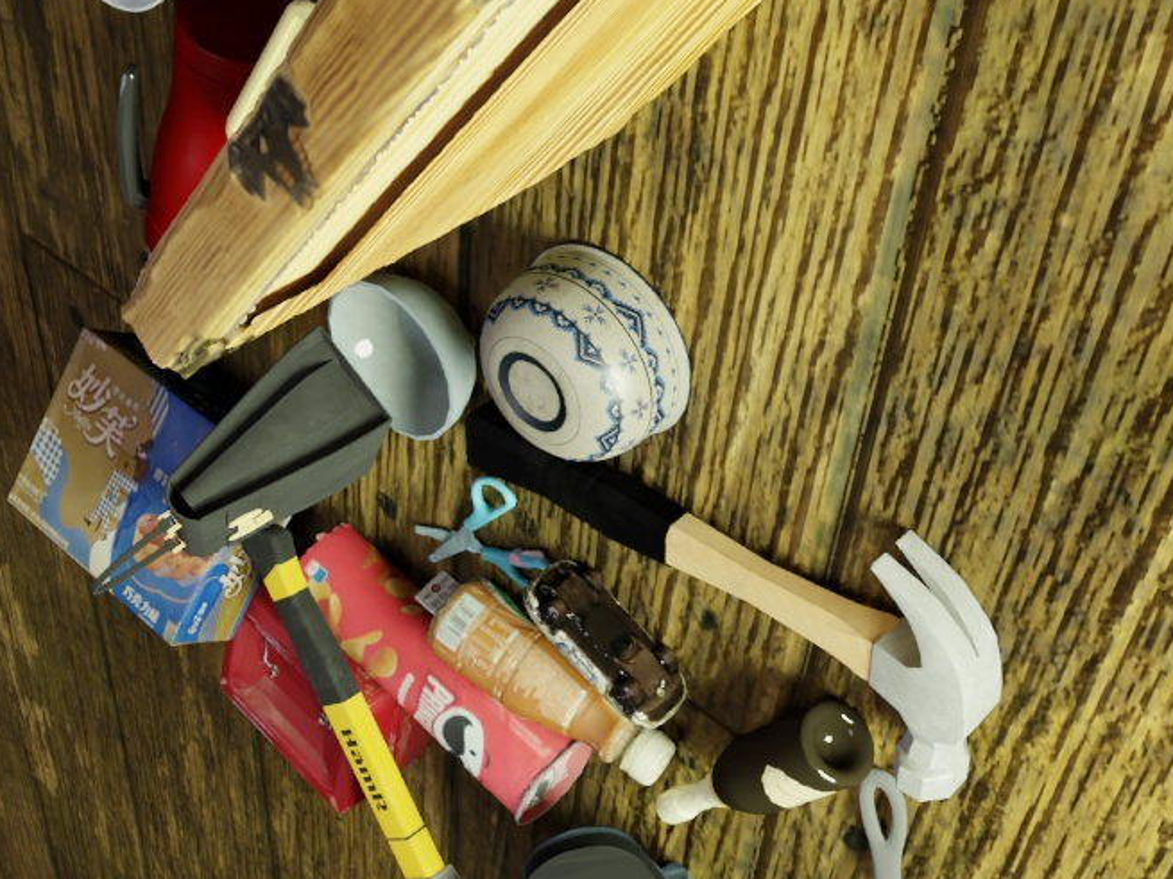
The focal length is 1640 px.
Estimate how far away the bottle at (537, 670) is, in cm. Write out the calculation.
Edges: (443, 602), (654, 784)
Actual span across the line of sight ≈ 17.4 cm
Span in the image = √((654 − 443)² + (784 − 602)²) = 279 px
Depth = focal length × actual span / span in the image = 1640 × 17.4 / 279 = 102.3 cm
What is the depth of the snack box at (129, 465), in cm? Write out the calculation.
Edges: (48, 403), (253, 585)
Actual span across the line of sight ≈ 20.3 cm
Span in the image = √((253 − 48)² + (585 − 403)²) = 274 px
Depth = focal length × actual span / span in the image = 1640 × 20.3 / 274 = 121.5 cm
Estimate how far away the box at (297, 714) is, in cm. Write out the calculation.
Edges: (251, 594), (417, 758)
Actual span across the line of sight ≈ 17.6 cm
Span in the image = √((417 − 251)² + (758 − 594)²) = 233 px
Depth = focal length × actual span / span in the image = 1640 × 17.6 / 233 = 123.9 cm
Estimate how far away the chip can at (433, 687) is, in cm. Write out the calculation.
Edges: (304, 553), (565, 794)
Actual span across the line of sight ≈ 24.1 cm
Span in the image = √((565 − 304)² + (794 − 553)²) = 355 px
Depth = focal length × actual span / span in the image = 1640 × 24.1 / 355 = 111.3 cm
